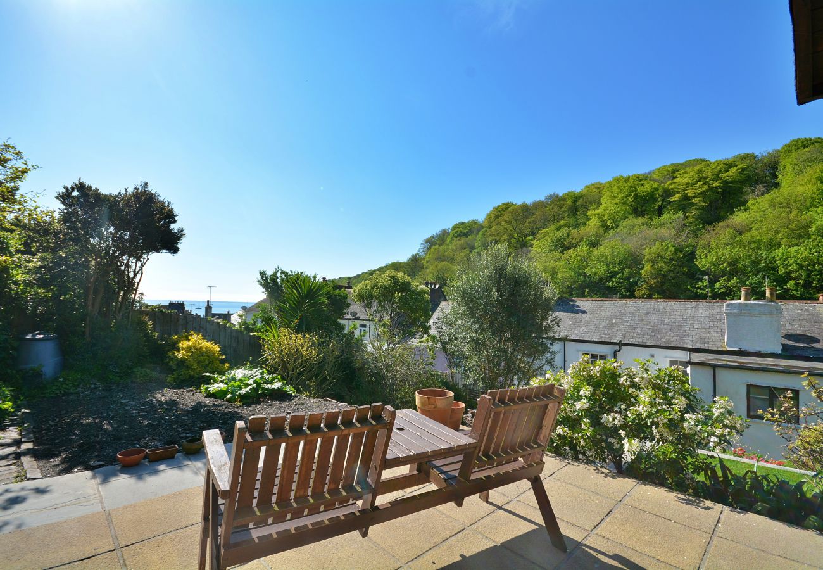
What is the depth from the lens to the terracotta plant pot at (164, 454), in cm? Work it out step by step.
Edges: (146, 456), (177, 450)
True size across the view ≈ 28.7 cm
Size in the image = √((177 − 146)² + (456 − 450)²) = 32 px
Focal length ≈ 360 px
Distance from the camera = focal length × true size ÷ size in the image = 360 × 28.7 ÷ 32 = 322.9 cm
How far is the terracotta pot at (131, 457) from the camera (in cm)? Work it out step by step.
Edges: (116, 458), (146, 453)
True size across the view ≈ 26.2 cm
Size in the image = √((146 − 116)² + (458 − 453)²) = 30 px
Distance from the camera = focal length × true size ÷ size in the image = 360 × 26.2 ÷ 30 = 314.4 cm
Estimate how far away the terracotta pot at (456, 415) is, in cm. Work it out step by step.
Edges: (460, 401), (453, 429)
True size across the view ≈ 39.3 cm
Size in the image = √((460 − 453)² + (429 − 401)²) = 29 px
Distance from the camera = focal length × true size ÷ size in the image = 360 × 39.3 ÷ 29 = 487.9 cm
